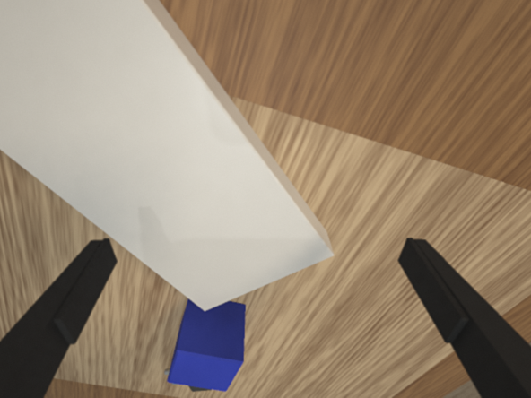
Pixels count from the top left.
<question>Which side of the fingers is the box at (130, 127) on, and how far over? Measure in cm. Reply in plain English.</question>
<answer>The left/right displacement of the box at (130, 127) relative to the tool tip is 5.0 centimeters to the left.</answer>
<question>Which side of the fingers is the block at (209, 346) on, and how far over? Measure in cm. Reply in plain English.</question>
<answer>The left/right displacement of the block at (209, 346) relative to the tool tip is 2.7 centimeters to the left.</answer>
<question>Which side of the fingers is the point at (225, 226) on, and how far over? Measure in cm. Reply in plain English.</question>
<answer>The left/right displacement of the point at (225, 226) relative to the tool tip is 1.5 centimeters to the left.</answer>
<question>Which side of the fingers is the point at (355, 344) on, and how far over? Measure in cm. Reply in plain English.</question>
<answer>The left/right displacement of the point at (355, 344) relative to the tool tip is 8.4 centimeters to the right.</answer>
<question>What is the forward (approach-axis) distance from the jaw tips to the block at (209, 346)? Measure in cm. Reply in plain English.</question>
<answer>The remaining forward travel before the fingers are even with the block at (209, 346) is 1.6 centimeters.</answer>
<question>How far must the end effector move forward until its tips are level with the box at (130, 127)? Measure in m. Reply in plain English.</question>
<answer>The fingertips would come level with the box at (130, 127) after a forward move of 0.032 meters.</answer>
